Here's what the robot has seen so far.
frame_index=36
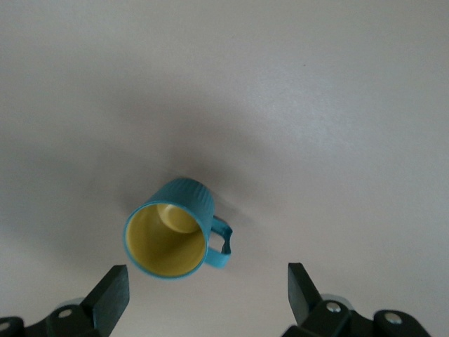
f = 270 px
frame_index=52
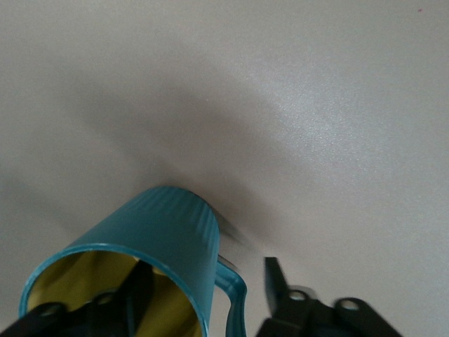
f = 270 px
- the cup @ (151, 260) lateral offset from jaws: 1.9 cm left
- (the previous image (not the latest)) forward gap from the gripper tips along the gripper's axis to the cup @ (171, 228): 18.1 cm
